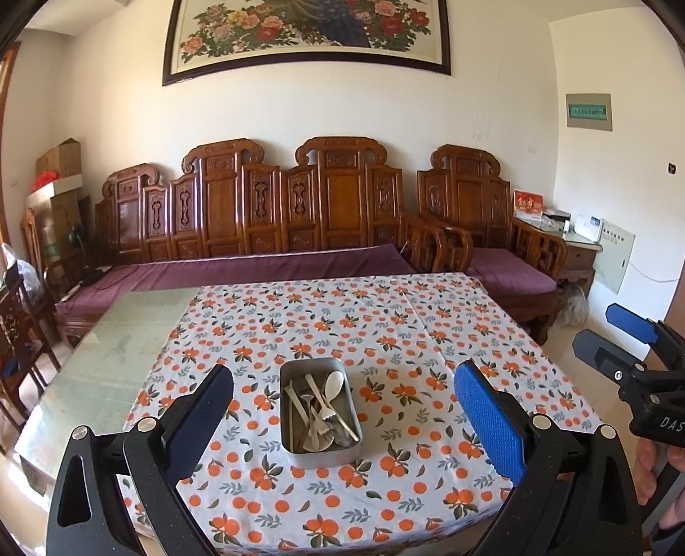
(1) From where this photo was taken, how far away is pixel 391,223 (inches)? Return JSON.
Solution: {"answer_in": 62.5}
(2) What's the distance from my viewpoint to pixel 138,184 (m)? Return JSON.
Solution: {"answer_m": 1.357}
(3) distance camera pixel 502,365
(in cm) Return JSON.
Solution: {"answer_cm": 55.1}
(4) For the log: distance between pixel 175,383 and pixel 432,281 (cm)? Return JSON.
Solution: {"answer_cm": 85.6}
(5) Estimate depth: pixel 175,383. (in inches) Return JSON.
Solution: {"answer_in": 19.6}
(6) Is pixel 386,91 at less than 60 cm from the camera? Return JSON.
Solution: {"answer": false}
